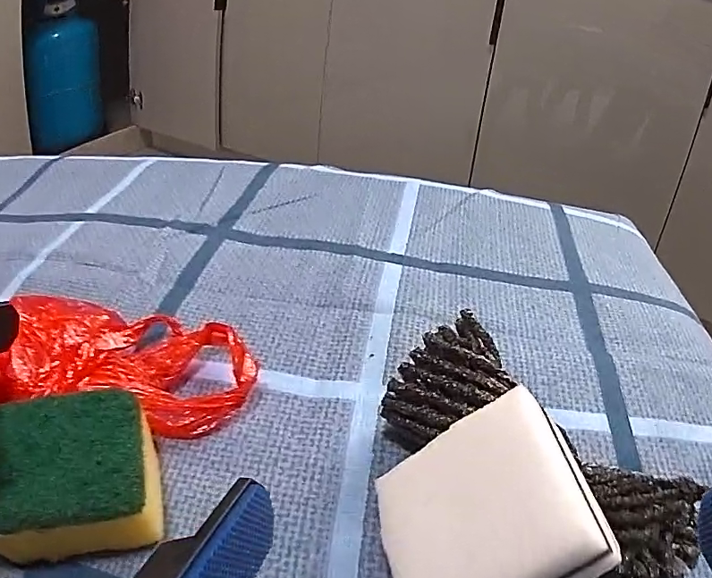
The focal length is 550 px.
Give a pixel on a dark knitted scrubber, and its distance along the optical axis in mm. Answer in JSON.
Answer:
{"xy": [446, 374], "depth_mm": 184}

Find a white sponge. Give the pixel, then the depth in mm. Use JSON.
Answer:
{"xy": [491, 526], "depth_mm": 127}

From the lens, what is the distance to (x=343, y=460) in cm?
19.4

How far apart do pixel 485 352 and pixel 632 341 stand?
11.6cm

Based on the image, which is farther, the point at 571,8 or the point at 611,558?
the point at 571,8

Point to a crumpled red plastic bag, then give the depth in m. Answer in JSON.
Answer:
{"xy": [62, 347], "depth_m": 0.196}

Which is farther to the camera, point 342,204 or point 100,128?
point 100,128

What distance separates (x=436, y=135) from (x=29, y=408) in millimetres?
1116

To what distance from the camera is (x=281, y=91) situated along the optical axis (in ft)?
4.55

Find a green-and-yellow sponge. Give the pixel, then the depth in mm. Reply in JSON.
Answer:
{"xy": [62, 464], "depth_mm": 153}

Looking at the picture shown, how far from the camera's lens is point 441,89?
112.2 cm

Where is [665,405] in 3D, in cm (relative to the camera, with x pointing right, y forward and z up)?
(13.7, 21.5, -5.2)

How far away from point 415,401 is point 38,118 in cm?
187.9

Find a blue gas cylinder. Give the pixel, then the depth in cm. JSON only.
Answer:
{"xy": [62, 71], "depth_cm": 155.2}

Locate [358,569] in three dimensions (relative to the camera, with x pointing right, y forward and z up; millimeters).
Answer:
(-3, 157, -87)

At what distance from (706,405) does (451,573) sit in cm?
16.6

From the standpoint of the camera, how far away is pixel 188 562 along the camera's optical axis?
0.08 metres

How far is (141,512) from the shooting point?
14.9 cm

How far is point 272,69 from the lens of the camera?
1371 millimetres

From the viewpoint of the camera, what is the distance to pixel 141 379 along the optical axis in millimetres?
208

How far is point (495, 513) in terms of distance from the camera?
128mm

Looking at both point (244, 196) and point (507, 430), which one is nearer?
point (507, 430)
